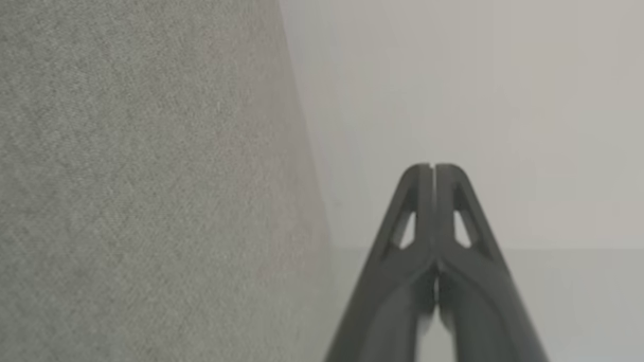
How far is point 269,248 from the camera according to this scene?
0.354m

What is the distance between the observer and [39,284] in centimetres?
18.8

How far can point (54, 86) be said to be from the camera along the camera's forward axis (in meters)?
0.183

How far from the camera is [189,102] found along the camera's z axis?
0.831 feet

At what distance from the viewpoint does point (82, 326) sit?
20.6 centimetres

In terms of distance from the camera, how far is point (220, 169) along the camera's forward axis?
0.283m

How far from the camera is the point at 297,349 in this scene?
408 millimetres

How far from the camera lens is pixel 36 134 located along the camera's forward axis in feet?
0.590

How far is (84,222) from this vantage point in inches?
7.94
